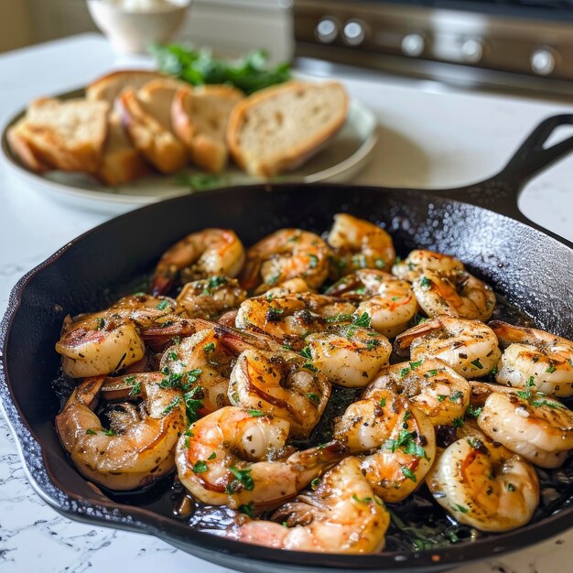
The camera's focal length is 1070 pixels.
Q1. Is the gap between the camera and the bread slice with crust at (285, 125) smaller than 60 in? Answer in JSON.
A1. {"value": true}

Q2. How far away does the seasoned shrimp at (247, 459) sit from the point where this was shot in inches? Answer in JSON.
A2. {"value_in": 18.3}

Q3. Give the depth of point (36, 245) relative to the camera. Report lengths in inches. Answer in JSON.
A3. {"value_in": 26.9}

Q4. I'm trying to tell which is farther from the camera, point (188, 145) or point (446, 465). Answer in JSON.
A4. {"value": "point (188, 145)"}

